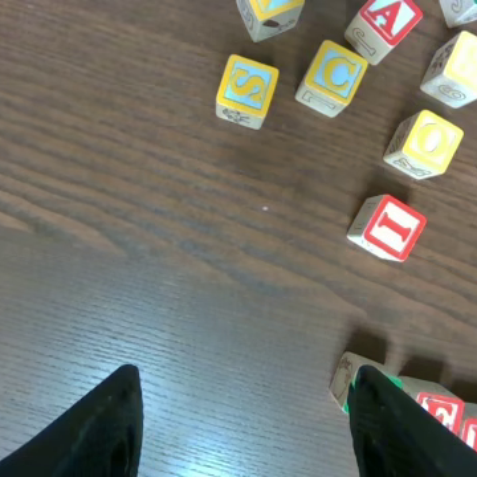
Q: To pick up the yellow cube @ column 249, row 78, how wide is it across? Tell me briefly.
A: In reality, the yellow cube @ column 249, row 78 is 3cm wide.
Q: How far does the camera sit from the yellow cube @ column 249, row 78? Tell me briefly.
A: The distance between the lens and the yellow cube @ column 249, row 78 is 25cm.
